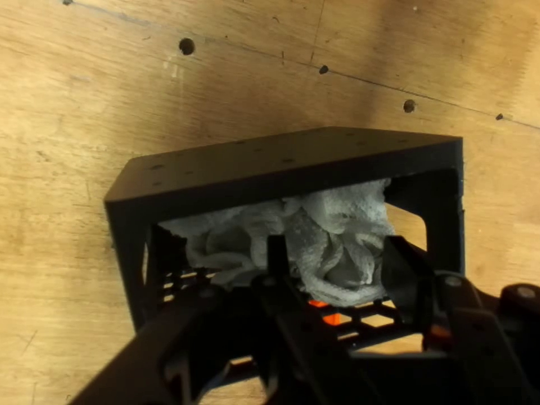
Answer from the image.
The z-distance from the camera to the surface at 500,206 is 33.6 cm.
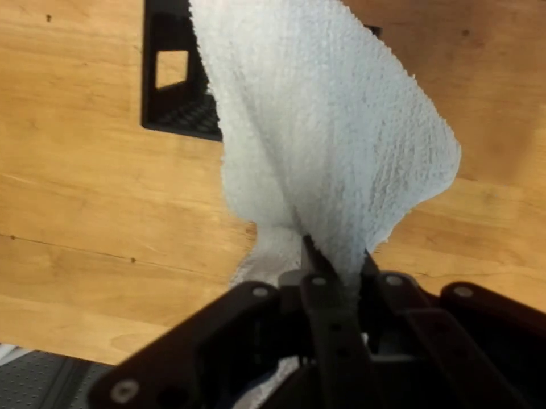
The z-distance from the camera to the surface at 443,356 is 8.9 cm.
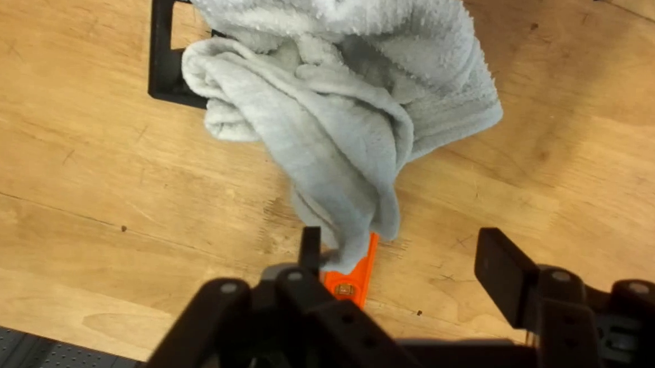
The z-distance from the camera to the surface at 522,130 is 34.4 cm.
